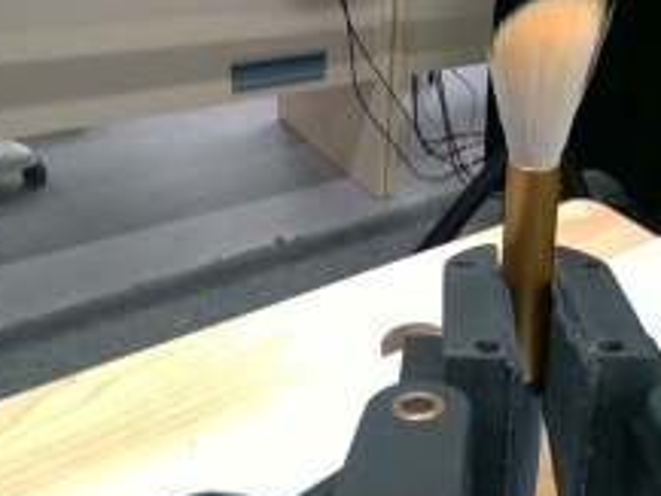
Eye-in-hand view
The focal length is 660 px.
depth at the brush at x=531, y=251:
94 mm
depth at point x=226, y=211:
1690 mm
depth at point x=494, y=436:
77 mm
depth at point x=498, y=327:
83 mm
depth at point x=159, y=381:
390 mm
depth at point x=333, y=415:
340 mm
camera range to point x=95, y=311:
1383 mm
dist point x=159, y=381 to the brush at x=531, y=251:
328 mm
